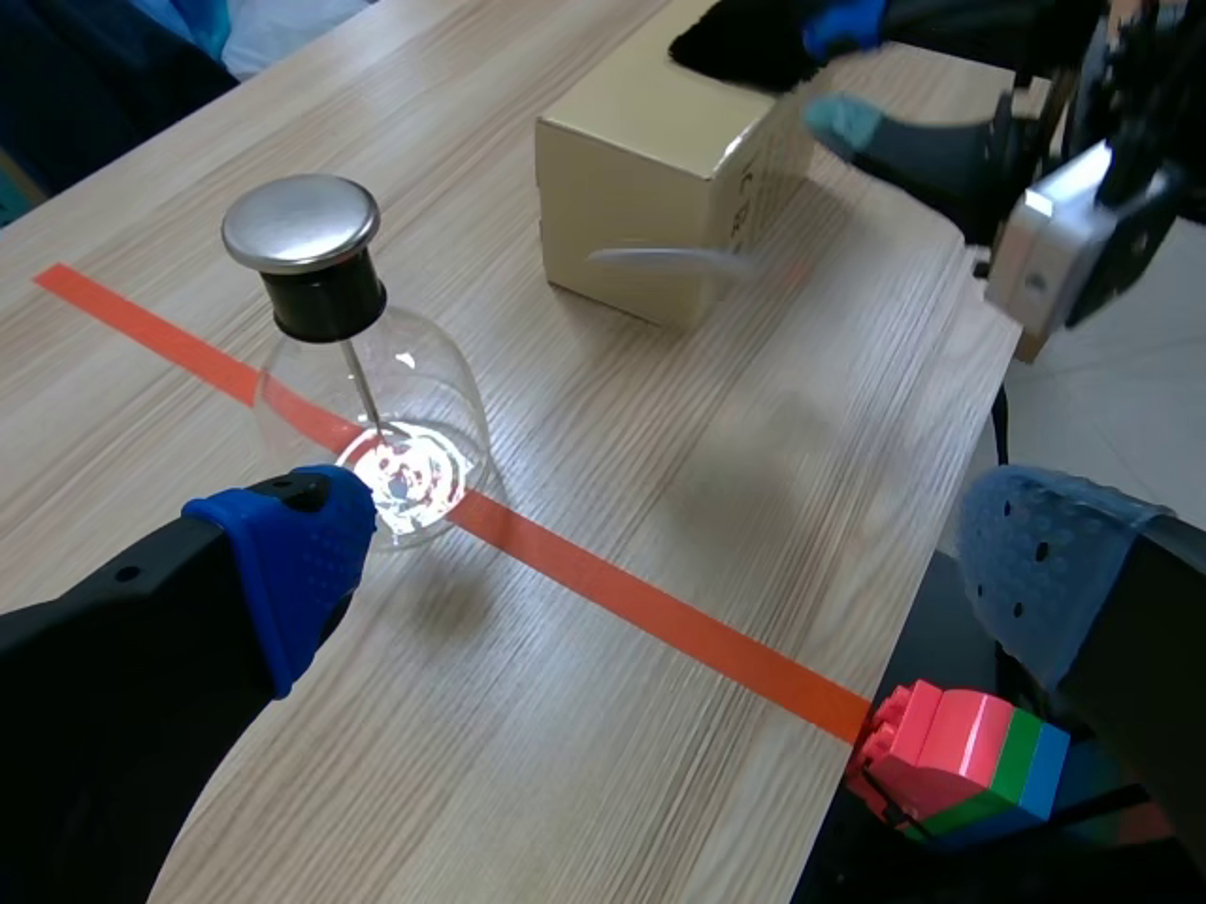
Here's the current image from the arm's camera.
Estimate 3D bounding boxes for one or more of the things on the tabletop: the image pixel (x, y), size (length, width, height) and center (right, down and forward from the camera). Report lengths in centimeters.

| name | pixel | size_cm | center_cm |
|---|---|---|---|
| clear glass bottle | [351, 379] | [7.9, 5.9, 15.5] | [-9.4, -2.2, 29.6] |

